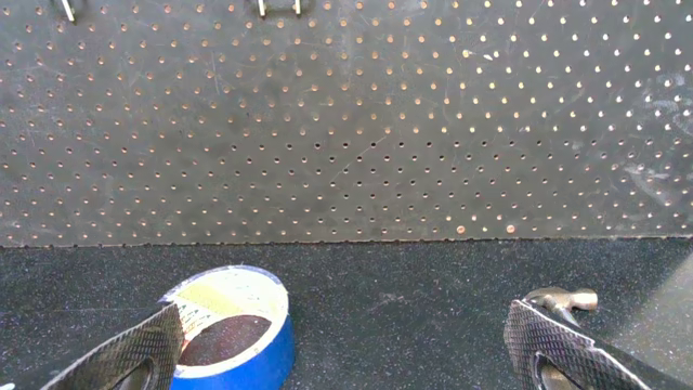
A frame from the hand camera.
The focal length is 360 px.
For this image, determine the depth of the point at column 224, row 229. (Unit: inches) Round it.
14 in.
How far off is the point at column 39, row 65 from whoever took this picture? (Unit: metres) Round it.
0.30 m.
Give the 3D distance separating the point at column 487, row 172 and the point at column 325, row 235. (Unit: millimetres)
169 mm.
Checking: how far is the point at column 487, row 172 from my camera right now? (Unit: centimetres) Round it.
33 cm.
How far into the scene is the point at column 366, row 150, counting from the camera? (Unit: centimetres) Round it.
32 cm.
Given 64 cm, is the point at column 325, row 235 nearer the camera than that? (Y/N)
Y.
